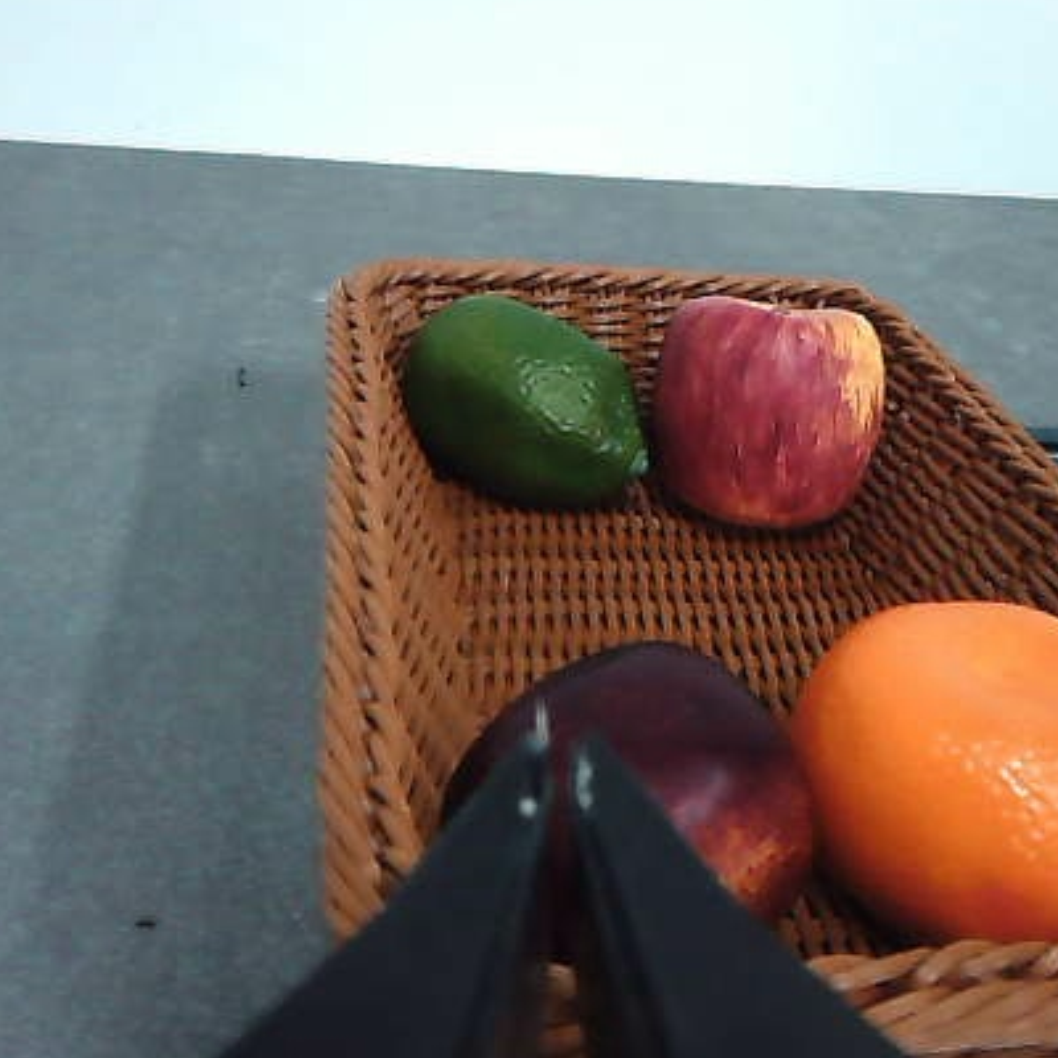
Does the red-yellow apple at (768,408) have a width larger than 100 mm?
no
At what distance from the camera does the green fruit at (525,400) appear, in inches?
about 14 in
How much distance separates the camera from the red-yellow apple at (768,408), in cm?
about 34 cm
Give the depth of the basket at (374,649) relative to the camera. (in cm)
about 23 cm
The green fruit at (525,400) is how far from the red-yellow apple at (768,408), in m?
about 0.07 m
